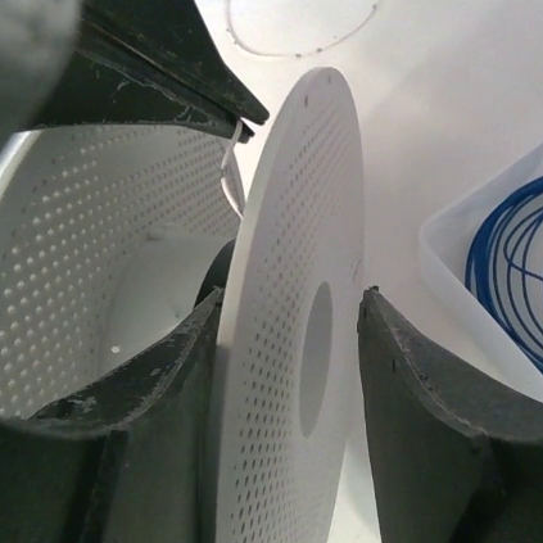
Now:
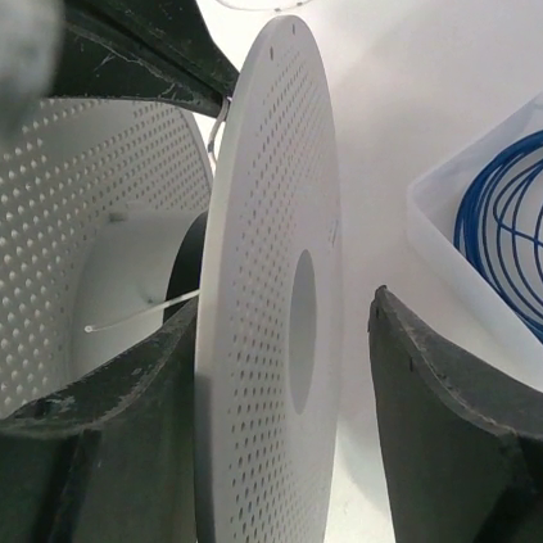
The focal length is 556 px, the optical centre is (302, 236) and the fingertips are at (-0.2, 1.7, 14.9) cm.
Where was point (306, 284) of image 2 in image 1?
[323, 315]
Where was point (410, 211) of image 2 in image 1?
[422, 249]
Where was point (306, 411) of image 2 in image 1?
[313, 436]
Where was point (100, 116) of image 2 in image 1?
[148, 144]
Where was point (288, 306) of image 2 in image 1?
[303, 332]
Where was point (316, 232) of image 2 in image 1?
[337, 266]
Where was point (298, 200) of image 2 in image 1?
[321, 234]
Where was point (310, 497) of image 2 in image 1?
[310, 519]
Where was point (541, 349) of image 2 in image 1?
out of view
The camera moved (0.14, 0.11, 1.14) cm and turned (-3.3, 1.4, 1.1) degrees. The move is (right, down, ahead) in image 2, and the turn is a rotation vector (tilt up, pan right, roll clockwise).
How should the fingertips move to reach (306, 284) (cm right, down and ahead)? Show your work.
Same point in image 1: (323, 315)
Lens distortion: small
Without the rotation = (323, 315) rotated by (3.3, -1.4, -1.1) degrees = (311, 282)
Parallax in x = 311 - 306 = 5 px, too small to triangulate
Depth ≈ 15.6 cm
Right of the camera = (x - centre x) * depth / focal length = (306 - 302) * 15.6 / 556 = 0.1 cm
Down from the camera = (y - centre y) * depth / focal length = (284 - 236) * 15.6 / 556 = 1.3 cm
From the fingertips = (right, down, depth) - fingertips = (0.1, 1.3, 15.6) - (-0.2, 1.7, 14.9) = (0.3, -0.4, 0.7) cm
Would the fingertips close on that exact spot? maybe
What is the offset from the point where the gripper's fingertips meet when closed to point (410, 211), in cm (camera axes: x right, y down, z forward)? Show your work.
Same point in image 1: (422, 249)
Lens distortion: small
Without the rotation = (422, 249) rotated by (3.3, -1.4, -1.1) degrees = (408, 215)
Parallax in y = 215 - 211 = 4 px, too small to triangulate
Depth ≈ 27.5 cm
Right of the camera = (x - centre x) * depth / focal length = (410 - 302) * 27.5 / 556 = 5.3 cm
Down from the camera = (y - centre y) * depth / focal length = (211 - 236) * 27.5 / 556 = -1.2 cm
From the fingertips = (right, down, depth) - fingertips = (5.3, -1.2, 27.5) - (-0.2, 1.7, 14.9) = (5.5, -2.9, 12.6) cm
Would the fingertips close on that exact spot? no
